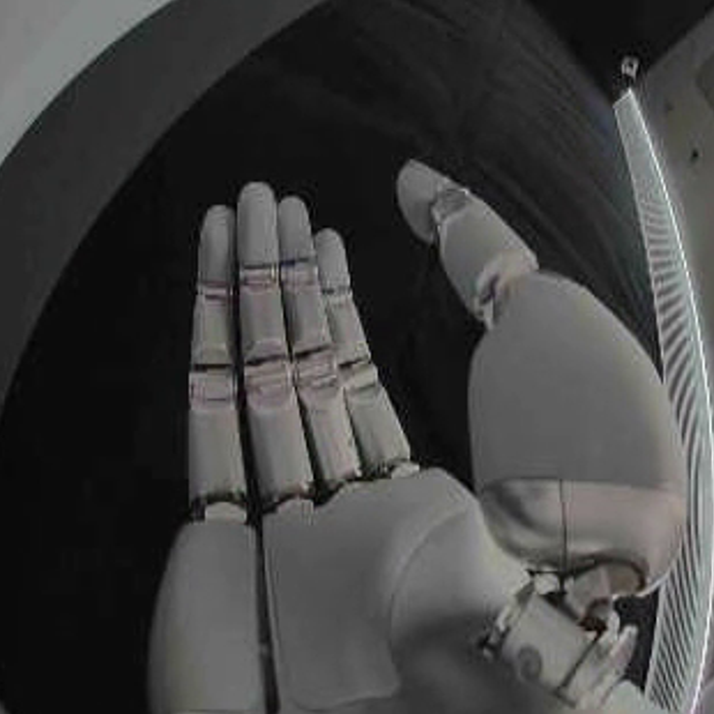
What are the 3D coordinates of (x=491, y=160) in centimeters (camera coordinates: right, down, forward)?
(43.7, -52.1, 87.1)

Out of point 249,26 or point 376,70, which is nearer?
point 249,26

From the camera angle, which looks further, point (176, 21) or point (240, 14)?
point (240, 14)

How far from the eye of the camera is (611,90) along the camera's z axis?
1.852m

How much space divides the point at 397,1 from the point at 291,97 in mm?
731

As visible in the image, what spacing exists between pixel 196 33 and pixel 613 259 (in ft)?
5.172

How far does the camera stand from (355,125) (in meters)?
0.711

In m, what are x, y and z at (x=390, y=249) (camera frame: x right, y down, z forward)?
(0.072, -0.191, 0.673)

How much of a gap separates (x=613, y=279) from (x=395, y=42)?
1196 mm

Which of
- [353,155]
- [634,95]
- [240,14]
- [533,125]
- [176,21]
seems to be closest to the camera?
[176,21]

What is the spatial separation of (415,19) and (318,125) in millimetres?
721

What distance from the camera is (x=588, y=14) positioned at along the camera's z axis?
4.939 feet

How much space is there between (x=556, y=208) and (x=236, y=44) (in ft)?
3.764

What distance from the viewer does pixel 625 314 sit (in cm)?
98.9

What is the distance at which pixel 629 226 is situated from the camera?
1221 millimetres

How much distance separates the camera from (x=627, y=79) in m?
1.712

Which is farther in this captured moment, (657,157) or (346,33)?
(657,157)

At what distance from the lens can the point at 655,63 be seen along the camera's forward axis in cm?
143.5

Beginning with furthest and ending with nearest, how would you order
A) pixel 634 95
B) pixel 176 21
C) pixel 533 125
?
pixel 634 95 → pixel 533 125 → pixel 176 21

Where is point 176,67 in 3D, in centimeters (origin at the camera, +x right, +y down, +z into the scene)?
(-18.5, -20.5, 21.9)

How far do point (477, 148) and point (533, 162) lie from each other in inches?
12.30

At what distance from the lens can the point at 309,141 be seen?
26.02 inches

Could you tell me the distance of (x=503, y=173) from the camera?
0.882 metres
